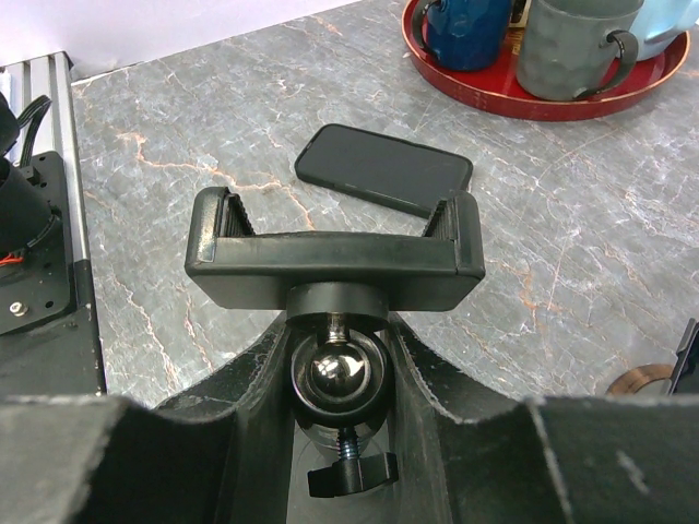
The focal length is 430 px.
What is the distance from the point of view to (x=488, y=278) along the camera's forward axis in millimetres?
322

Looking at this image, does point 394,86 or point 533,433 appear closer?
point 533,433

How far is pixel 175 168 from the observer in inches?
16.14

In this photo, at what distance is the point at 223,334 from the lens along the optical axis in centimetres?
30.9

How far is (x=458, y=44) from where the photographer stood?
1.423 feet

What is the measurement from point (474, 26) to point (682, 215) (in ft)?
0.83

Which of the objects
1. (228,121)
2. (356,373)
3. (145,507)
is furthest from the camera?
(228,121)

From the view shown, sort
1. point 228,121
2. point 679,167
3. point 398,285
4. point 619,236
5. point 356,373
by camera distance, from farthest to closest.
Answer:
point 228,121
point 679,167
point 619,236
point 398,285
point 356,373

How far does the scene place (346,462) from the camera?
0.10 meters

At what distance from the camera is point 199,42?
1.936 ft

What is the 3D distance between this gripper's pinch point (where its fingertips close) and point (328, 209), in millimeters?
231

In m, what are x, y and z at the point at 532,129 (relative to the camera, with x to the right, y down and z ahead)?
(0.180, -0.130, 0.413)

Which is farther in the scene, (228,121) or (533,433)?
(228,121)

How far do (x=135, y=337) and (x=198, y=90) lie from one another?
304 millimetres

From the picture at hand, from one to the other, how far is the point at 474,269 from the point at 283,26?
21.58 inches

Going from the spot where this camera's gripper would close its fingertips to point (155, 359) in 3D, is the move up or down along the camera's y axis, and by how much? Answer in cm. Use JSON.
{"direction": "down", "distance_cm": 4.8}

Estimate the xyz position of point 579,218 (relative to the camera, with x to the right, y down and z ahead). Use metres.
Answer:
(0.191, -0.036, 0.349)

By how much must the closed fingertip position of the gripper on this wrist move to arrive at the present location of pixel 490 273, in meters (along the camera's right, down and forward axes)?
(0.111, -0.013, 0.175)

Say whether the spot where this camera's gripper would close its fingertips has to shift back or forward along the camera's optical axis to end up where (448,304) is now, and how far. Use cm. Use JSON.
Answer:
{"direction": "back", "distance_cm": 2.0}

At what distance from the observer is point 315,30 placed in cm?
54.0

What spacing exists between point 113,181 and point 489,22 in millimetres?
396

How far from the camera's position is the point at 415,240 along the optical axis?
0.11 m

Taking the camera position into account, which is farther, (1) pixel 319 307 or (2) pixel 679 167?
(2) pixel 679 167

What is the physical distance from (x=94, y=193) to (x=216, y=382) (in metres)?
0.39

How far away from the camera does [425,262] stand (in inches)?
4.25

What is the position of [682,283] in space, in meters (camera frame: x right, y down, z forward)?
(0.246, 0.015, 0.310)

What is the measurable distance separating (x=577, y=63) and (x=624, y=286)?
0.21m
